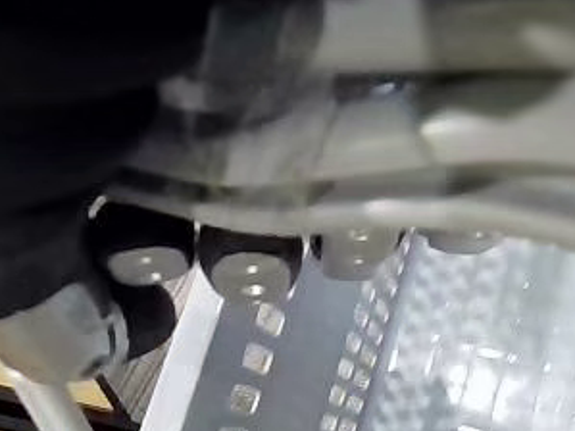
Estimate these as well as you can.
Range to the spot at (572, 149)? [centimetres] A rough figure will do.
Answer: 6 centimetres
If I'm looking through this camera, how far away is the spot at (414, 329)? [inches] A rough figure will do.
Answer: 12 inches
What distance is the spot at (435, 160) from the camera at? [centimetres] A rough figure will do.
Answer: 7 centimetres
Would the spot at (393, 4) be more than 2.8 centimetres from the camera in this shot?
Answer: yep
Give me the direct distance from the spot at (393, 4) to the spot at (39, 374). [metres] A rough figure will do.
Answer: 0.07 metres
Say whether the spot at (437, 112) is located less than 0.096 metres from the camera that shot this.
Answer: yep
